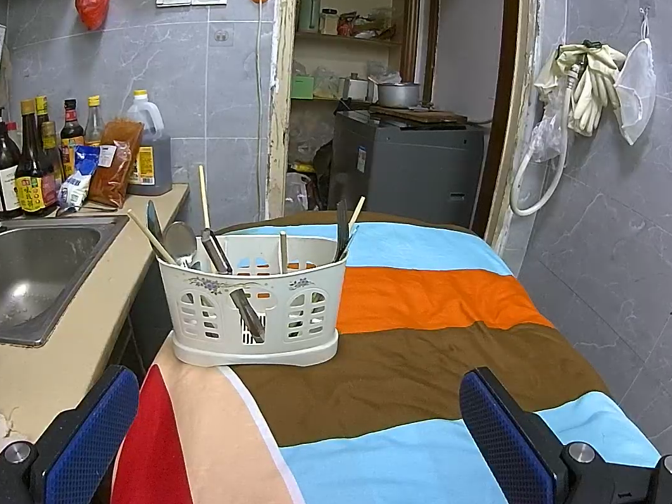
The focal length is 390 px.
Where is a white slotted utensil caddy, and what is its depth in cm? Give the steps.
Location: (297, 304)
Edges: (167, 299), (339, 299)
Size in the image = 339 - 167 = 172 px
True size ≈ 17.4 cm
Depth = focal length * true size / size in the image = 390 * 17.4 / 172 = 39.5 cm
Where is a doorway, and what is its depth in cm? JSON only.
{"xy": [451, 26], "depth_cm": 156.8}
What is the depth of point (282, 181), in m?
1.011
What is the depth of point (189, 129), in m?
0.903
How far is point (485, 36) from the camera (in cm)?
130.2
